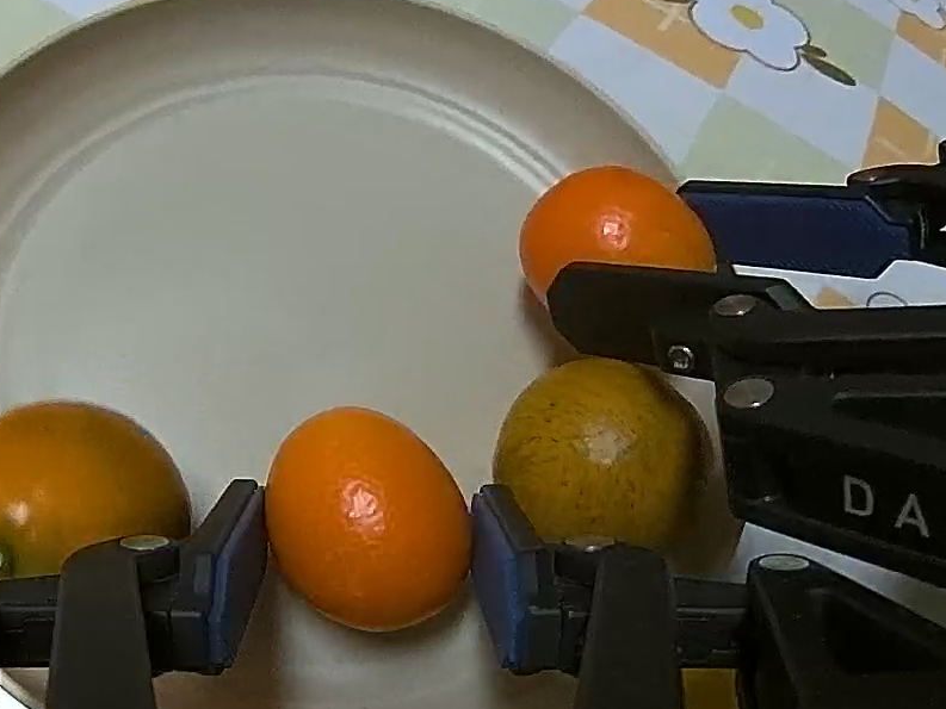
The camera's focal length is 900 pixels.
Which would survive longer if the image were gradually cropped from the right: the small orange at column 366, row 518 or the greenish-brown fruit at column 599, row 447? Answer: The small orange.
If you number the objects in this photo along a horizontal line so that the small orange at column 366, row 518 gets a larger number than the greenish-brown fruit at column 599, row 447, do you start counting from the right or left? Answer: Right.
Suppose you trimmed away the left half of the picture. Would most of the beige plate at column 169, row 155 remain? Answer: No.
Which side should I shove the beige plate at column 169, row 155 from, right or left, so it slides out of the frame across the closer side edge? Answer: Right.
